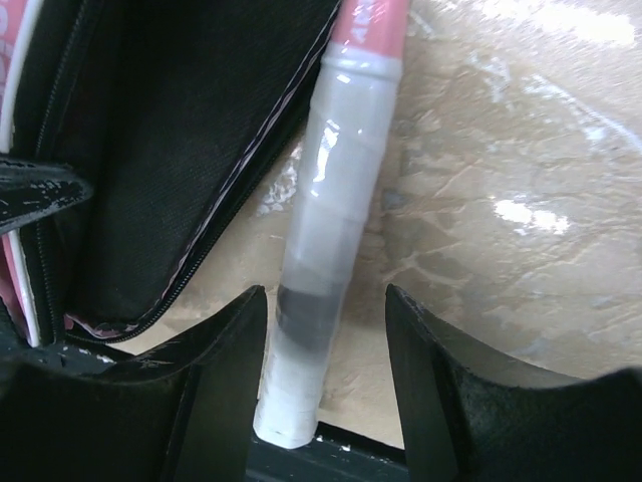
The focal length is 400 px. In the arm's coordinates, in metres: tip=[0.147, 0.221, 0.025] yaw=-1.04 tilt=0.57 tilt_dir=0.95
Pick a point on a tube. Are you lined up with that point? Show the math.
Tube: at (359, 75)
Spot straight below the gripper: (325, 294)
Gap right in the picture ≈ 0.013 m
Gap up in the picture ≈ 0.076 m
Picture right, in the arm's axes = (cos(yaw), sin(yaw)) = (cos(-1.04), sin(-1.04)) = (0.506, -0.862)
Picture up, in the arm's axes = (-sin(yaw), cos(yaw)) = (0.862, 0.506)
Move = gap right × picture right + gap up × picture up = 0.013 × (0.506, -0.862) + 0.076 × (0.862, 0.506) = (0.072, 0.027) m
New position = tip + move = (0.147, 0.221) + (0.072, 0.027) = (0.219, 0.248) m
Length of the move = √(0.072² + 0.027²) = 0.077 m
Lined up (within 0.02 m)? 0.077 ≥ 0.02, so no
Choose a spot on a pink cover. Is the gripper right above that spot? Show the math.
Pink cover: at (371, 25)
Spot straight below the gripper: (325, 294)
Gap right in the picture ≈ 0.016 m
Gap up in the picture ≈ 0.089 m
Picture right, in the arm's axes = (cos(yaw), sin(yaw)) = (cos(-1.04), sin(-1.04)) = (0.506, -0.862)
Picture up, in the arm's axes = (-sin(yaw), cos(yaw)) = (0.862, 0.506)
Move = gap right × picture right + gap up × picture up = 0.016 × (0.506, -0.862) + 0.089 × (0.862, 0.506) = (0.085, 0.031) m
New position = tip + move = (0.147, 0.221) + (0.085, 0.031) = (0.232, 0.252) m
Length of the move = √(0.085² + 0.031²) = 0.090 m
Lined up (within 0.02 m)? 0.090 ≥ 0.02, so no
